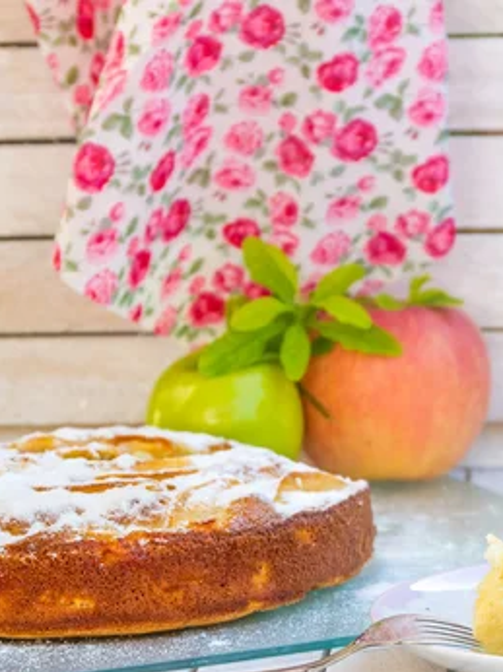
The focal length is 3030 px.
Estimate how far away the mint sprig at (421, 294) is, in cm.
147.7
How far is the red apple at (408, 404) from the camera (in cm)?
145.2
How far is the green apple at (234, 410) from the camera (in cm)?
142.4
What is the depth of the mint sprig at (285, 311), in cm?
144.8
